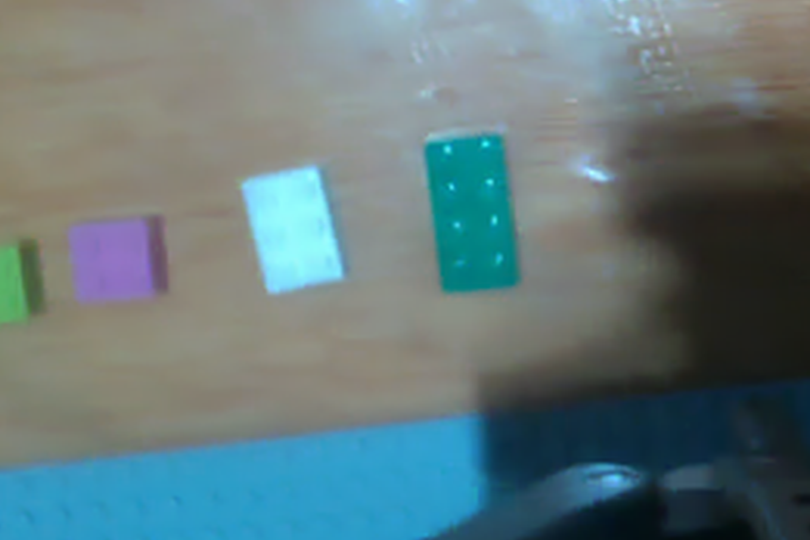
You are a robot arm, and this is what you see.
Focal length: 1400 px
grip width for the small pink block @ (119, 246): 1.8 centimetres.
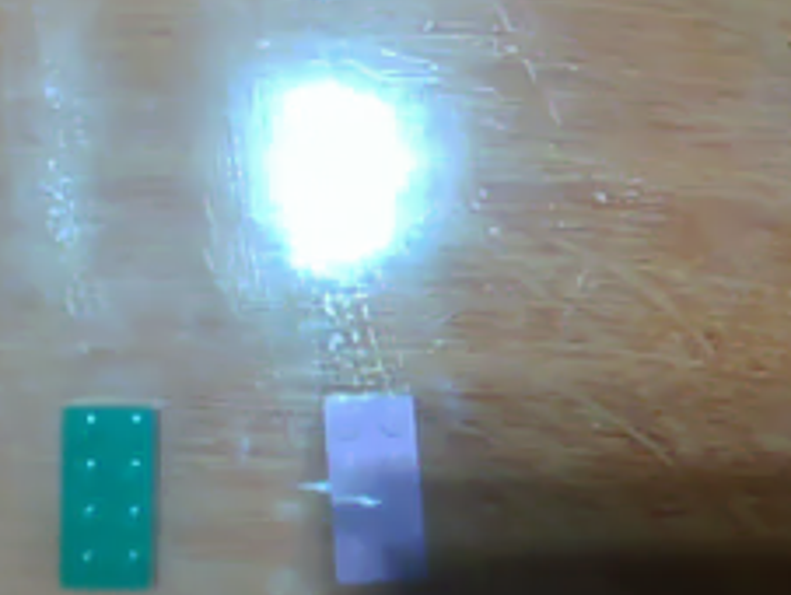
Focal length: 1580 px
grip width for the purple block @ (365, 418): 1.5 centimetres.
